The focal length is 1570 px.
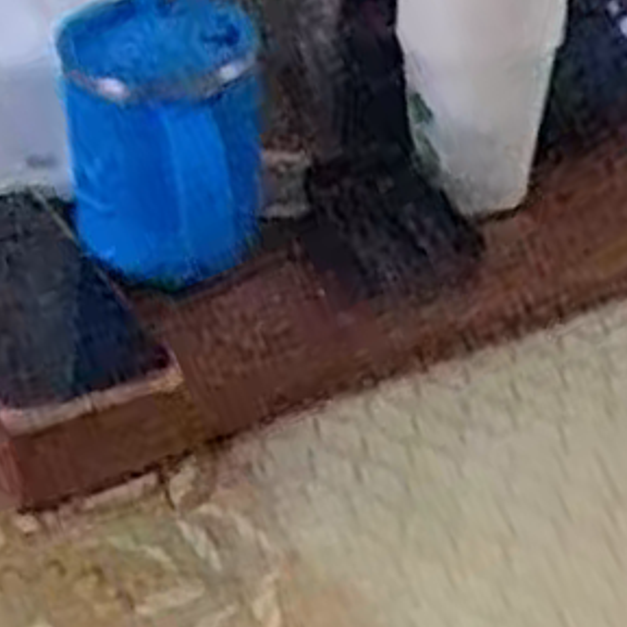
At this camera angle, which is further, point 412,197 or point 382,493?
point 412,197

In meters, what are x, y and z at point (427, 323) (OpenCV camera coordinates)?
(0.054, 0.005, 0.752)

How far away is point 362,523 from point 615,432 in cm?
12.9

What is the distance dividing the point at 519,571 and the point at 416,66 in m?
0.224

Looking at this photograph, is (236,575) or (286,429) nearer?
(236,575)

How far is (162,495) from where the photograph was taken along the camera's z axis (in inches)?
25.81

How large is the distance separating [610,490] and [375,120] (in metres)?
0.195

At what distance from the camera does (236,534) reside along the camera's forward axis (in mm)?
637

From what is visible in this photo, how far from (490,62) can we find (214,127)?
5.61 inches

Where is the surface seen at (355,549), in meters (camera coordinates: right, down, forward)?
(0.017, 0.094, 0.630)

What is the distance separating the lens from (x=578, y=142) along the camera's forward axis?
0.771 meters

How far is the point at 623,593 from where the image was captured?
0.615m

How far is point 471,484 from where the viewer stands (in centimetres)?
66.7

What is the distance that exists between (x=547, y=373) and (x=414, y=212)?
9.6 centimetres

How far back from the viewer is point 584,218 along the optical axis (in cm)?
77.3

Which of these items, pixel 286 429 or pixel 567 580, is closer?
pixel 567 580

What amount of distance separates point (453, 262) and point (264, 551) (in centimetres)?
18.9

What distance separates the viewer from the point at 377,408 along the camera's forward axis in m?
0.697

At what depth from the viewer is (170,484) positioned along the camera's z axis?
659mm

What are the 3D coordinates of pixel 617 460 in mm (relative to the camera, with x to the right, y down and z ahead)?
(130, 63, 683)

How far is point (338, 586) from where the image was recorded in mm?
614
